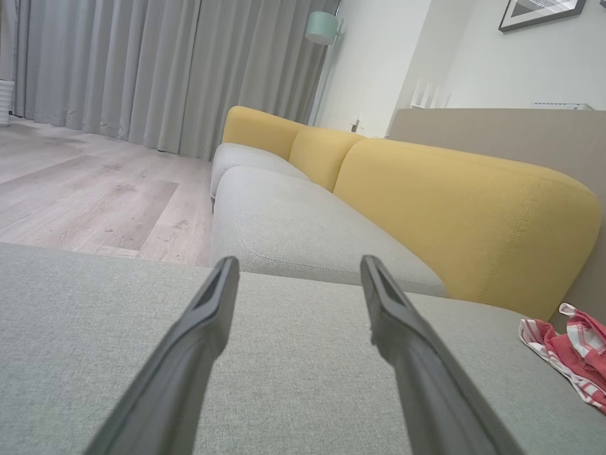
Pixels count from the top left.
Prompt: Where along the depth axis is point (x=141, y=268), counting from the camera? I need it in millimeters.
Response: Its depth is about 382 mm.

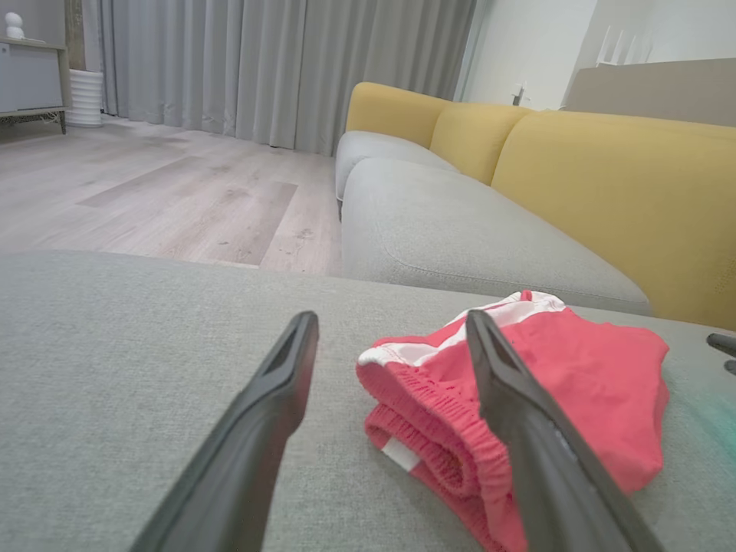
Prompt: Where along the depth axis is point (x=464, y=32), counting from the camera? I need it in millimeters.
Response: Its depth is about 3204 mm.

